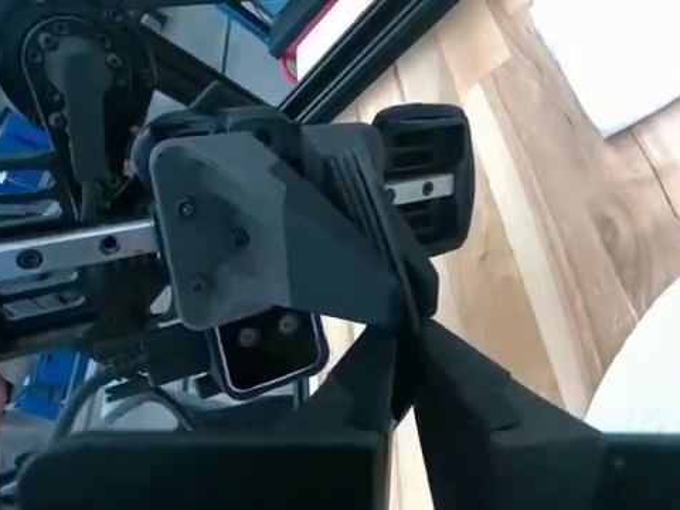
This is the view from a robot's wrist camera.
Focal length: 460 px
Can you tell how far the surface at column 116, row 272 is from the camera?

Close to 14.5 centimeters.

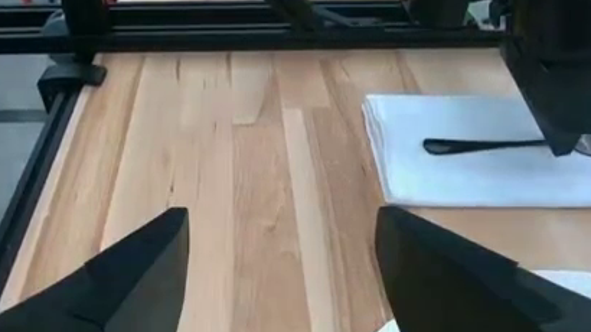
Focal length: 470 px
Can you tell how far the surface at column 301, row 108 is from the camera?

Close to 41.1 centimeters.

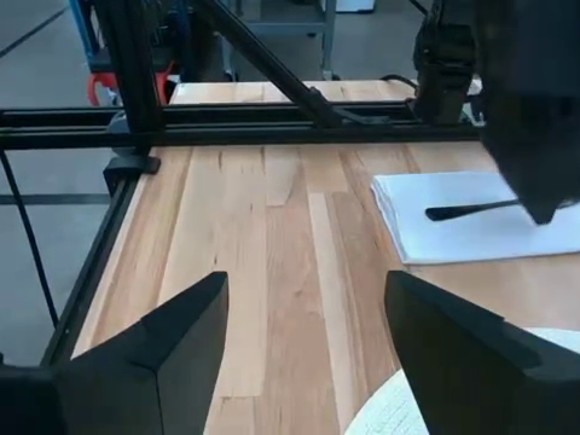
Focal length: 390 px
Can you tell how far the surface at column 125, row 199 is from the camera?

Close to 39.6 centimeters.

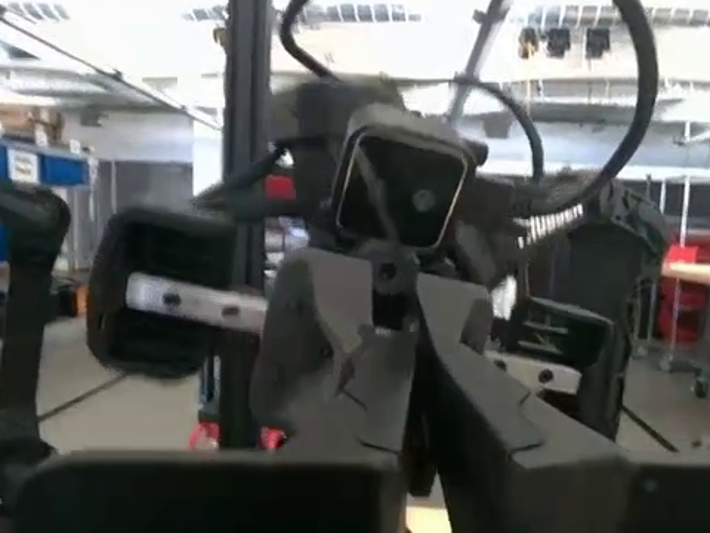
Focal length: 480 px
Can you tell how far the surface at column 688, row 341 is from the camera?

Close to 331.1 centimeters.

